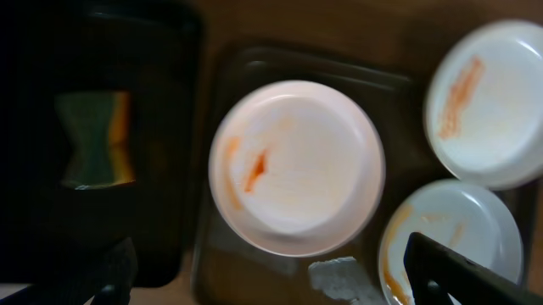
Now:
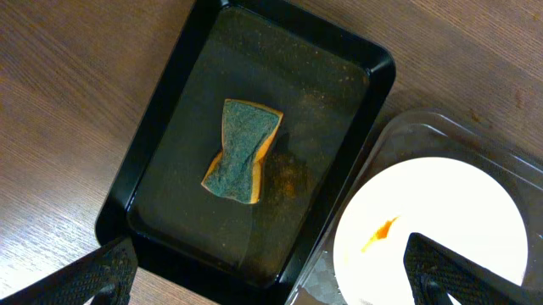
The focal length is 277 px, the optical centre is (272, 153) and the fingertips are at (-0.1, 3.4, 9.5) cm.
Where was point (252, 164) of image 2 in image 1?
[107, 148]
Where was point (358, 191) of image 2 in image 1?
[213, 138]
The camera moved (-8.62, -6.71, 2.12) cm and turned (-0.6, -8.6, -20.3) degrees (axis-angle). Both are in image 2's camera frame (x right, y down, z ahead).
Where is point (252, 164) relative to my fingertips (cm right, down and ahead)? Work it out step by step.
Same point in image 1: (107, 148)
Lens distortion: small
Without the rotation = (107, 148) rotated by (0.6, 8.6, 20.3) degrees = (169, 100)
Disparity in x = 169 - 252 = -83 px
Pixels from centre = 169 - 272 = -103 px
Depth = (focal length · move right - pixels from centre · move ahead) / disparity = (277 · (-8.62) - (-103) · 2.12) / (-83) = (-2387.74 - (-218.36)) / (-83) = -2169.38 / (-83) = 26.1 cm
Right of the camera = (x - centre x) · depth / focal length = (252 - 272) · 26.1 / 277 = -1.9 cm
Down from the camera = (y - centre y) · depth / focal length = (164 - 153) · 26.1 / 277 = 1.0 cm
From the fingertips = (right, down, depth) - fingertips = (-1.9, 1.0, 26.1) - (-0.1, 3.4, 9.5) = (-1.8, -2.4, 16.6) cm
Would the fingertips close on that exact spot? no
